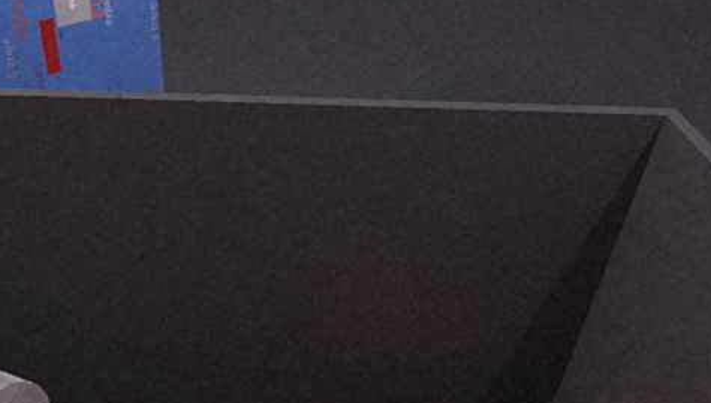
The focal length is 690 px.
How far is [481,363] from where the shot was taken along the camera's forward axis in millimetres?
410

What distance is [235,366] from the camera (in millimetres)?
400

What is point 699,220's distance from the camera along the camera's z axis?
0.978 feet

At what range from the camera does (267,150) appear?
31.8cm

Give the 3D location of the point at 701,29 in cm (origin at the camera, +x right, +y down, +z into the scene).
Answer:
(49.2, -25.0, 108.2)

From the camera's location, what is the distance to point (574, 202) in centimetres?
34.8

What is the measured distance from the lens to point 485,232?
1.165 ft

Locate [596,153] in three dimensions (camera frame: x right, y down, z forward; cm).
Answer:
(10.8, -2.2, 33.3)

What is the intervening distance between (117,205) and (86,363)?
0.396 ft

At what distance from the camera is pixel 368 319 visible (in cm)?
38.5

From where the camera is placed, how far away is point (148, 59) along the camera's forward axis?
18.24 inches

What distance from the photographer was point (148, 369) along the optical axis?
1.304ft

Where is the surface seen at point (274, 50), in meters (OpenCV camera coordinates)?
(-0.110, -0.202, 0.911)
